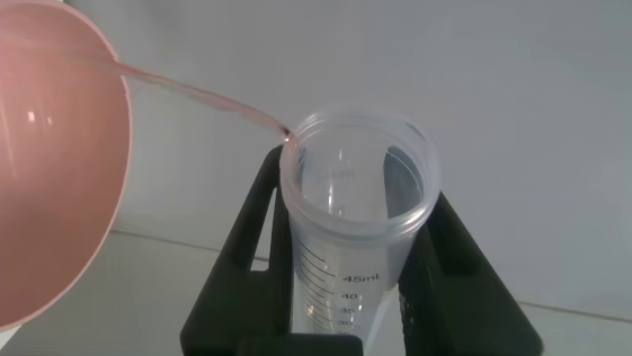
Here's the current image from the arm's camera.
Not the pixel distance, the real one: how far is the point at (172, 29) from the point at (223, 101)? A rough figure will do. 6 cm
Depth of the point at (175, 246) from the viewer? A rough figure will do. 38 cm
What's the range from the camera to the point at (172, 29)? A rough figure will do. 26 cm
Now find how far the point at (312, 6) is from the point at (61, 230). A rough figure will do. 21 cm
What's the difference between how far the point at (516, 215) is and how far the point at (570, 76) is from the camera? A rough figure will do. 7 cm
From this vantage point, how far off is the point at (312, 6)? A rough figure will do. 25 cm
Please determine how far apart the point at (570, 76) and the point at (175, 246) are. A rough figure will do. 38 cm
